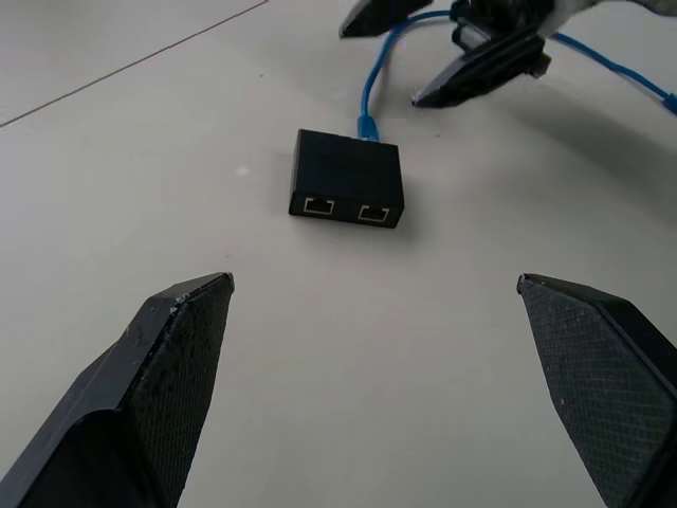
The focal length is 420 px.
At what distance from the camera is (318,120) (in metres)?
0.249

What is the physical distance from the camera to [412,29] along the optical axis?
32.4cm

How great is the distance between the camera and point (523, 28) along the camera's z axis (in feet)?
0.771

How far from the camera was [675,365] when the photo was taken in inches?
2.45

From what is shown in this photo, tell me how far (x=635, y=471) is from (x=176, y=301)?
0.257 ft

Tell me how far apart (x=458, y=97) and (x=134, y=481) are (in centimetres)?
25.5

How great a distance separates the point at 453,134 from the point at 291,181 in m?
0.112

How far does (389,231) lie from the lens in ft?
0.709

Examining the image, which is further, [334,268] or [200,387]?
[334,268]

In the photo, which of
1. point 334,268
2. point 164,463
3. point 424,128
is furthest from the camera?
point 424,128

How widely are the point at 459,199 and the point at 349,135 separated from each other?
0.074 m

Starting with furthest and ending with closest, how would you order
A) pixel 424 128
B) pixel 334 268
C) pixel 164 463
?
pixel 424 128, pixel 334 268, pixel 164 463

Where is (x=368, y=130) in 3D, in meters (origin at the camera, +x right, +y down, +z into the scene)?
(0.018, -0.073, 0.243)

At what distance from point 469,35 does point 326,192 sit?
16.0 cm

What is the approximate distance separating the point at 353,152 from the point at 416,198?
4.3 centimetres

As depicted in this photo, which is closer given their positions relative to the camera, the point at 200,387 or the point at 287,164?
the point at 200,387

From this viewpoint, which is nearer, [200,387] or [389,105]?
[200,387]

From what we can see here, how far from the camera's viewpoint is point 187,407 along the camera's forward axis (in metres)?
0.073

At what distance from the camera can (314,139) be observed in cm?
21.8

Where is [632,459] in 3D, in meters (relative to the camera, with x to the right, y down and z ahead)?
(0.045, 0.031, 0.063)

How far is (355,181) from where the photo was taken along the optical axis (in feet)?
0.682

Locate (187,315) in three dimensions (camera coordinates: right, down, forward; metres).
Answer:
(-0.027, 0.011, 0.074)

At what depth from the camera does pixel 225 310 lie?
9.8 cm
